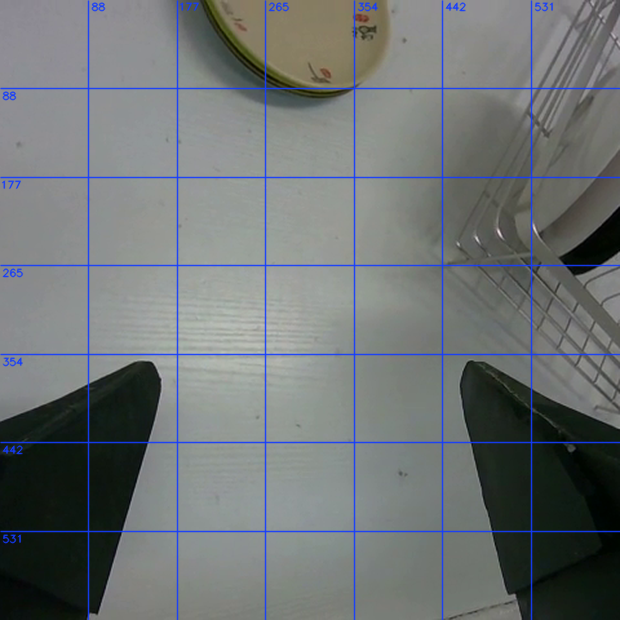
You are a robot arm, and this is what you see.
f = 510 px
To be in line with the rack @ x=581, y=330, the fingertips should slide 26 centimetres to the right.
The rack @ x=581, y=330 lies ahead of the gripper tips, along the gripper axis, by 22 centimetres.
